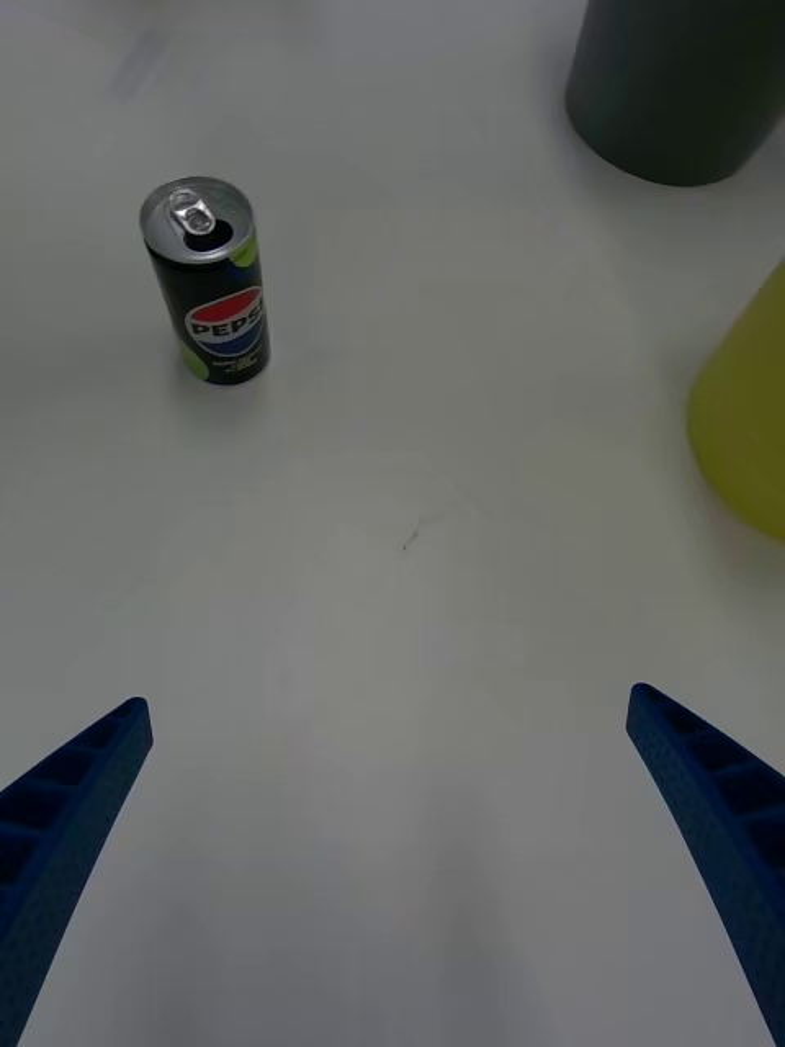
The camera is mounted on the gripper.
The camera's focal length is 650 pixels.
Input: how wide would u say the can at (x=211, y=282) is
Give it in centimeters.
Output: About 5.0 centimeters.
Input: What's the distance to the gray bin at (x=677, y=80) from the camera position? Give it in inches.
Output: About 16.2 inches.
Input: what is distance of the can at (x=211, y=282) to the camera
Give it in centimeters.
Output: About 29.6 centimeters.
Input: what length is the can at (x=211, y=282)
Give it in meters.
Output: About 0.110 meters.
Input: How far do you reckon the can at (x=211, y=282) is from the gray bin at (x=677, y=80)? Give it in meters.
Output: About 0.343 meters.
